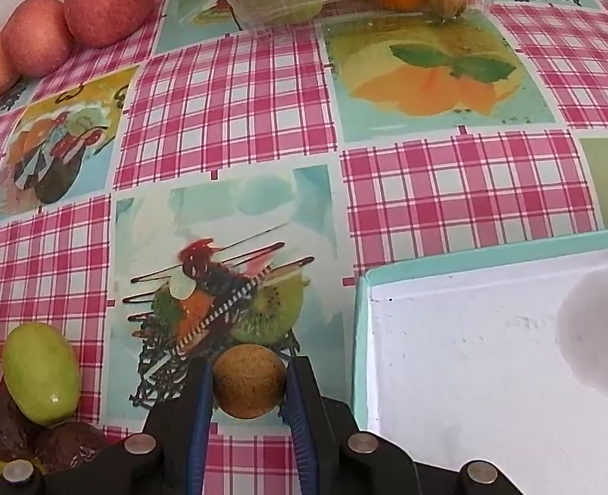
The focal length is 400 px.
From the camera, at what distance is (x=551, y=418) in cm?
12.3

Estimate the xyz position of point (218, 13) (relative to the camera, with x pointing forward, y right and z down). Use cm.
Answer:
(25.7, -5.7, -17.6)

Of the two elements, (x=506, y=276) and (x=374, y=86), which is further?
(x=374, y=86)

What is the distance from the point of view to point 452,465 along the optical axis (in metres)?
0.12

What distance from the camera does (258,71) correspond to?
0.695 ft

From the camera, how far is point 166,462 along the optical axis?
0.07 m

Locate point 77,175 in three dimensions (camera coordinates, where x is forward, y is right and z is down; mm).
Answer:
(208, -133, -45)

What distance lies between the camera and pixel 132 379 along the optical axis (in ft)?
0.53

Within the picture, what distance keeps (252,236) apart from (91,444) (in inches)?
4.54

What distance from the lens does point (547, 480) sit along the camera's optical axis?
113 millimetres

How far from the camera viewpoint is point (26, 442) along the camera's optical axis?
5.33 inches

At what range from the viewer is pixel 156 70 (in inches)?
9.25

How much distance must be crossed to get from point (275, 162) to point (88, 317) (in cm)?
12.2

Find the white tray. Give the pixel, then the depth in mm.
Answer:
(501, 394), 131 mm

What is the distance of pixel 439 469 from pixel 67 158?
25.0 cm

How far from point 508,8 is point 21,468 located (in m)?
0.33

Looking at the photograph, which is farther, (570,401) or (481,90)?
(481,90)

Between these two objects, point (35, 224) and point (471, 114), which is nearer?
point (471, 114)

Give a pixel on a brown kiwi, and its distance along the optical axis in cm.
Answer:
(248, 386), 11.6 cm
